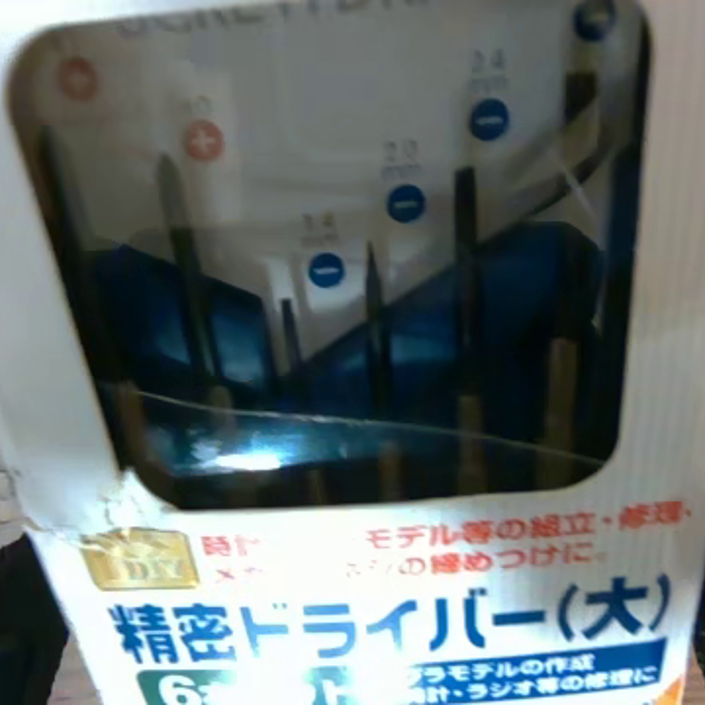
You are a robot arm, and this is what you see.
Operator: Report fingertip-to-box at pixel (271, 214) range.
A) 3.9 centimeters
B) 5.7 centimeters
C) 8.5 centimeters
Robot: B
